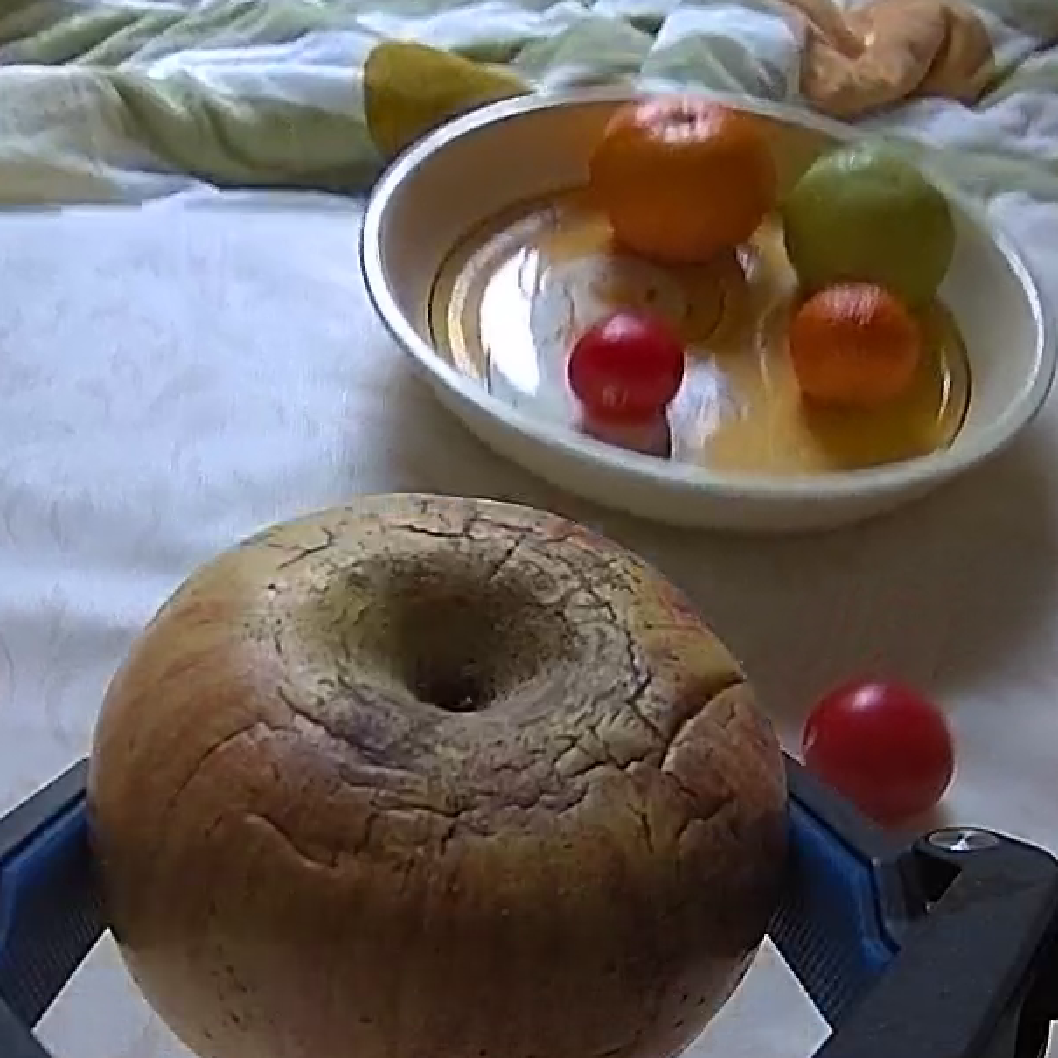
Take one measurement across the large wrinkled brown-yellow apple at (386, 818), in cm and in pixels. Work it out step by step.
Physical span ≈ 6.1 cm
Edge pixels: (93, 818), (784, 818)
Span in the image = 784 − 93 = 691 px
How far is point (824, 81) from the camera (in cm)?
85.8
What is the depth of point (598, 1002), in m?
0.098
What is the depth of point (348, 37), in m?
0.795
